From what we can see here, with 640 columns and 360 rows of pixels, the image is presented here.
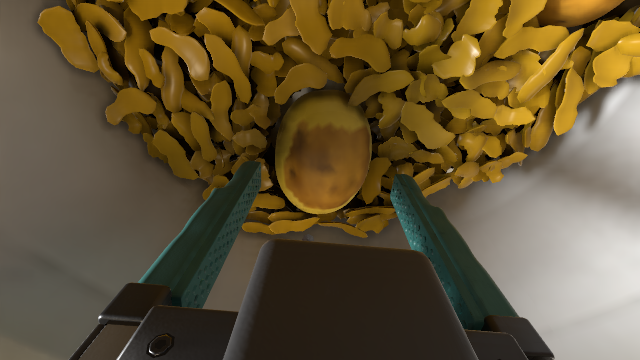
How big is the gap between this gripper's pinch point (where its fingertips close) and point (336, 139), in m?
0.027

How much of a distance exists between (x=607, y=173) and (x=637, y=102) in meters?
0.045

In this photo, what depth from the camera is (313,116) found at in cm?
17.3

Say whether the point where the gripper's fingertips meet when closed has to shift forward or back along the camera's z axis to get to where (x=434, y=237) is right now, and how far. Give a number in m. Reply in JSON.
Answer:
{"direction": "back", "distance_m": 0.059}

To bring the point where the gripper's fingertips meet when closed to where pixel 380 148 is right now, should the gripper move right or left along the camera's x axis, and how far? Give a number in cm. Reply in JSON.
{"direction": "right", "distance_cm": 3.8}

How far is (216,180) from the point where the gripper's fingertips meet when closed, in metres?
0.085

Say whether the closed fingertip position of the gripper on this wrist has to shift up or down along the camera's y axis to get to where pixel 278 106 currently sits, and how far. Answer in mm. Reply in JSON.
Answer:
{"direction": "up", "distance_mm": 51}

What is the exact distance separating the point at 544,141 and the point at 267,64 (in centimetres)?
19.4

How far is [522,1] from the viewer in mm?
143

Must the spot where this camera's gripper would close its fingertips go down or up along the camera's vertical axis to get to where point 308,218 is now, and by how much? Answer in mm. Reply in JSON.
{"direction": "down", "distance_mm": 33}

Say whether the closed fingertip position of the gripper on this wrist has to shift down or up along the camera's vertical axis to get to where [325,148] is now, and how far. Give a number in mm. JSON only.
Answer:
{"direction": "up", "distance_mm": 20}

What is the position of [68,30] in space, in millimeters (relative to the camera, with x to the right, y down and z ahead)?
(-139, -83, 151)

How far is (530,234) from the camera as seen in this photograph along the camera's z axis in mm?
194

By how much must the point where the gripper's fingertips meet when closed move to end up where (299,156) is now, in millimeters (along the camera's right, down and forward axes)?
(-18, -16, 12)

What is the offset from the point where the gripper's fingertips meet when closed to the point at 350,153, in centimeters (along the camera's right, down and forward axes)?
(1.6, -1.7, 1.1)

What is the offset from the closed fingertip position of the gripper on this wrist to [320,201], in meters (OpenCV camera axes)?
(-0.004, 0.016, 0.030)

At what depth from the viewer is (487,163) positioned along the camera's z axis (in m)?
0.189

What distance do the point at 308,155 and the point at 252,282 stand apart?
0.141 metres

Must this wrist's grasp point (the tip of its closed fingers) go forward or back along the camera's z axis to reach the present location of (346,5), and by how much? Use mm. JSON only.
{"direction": "back", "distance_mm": 21}

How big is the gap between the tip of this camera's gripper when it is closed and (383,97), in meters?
0.063
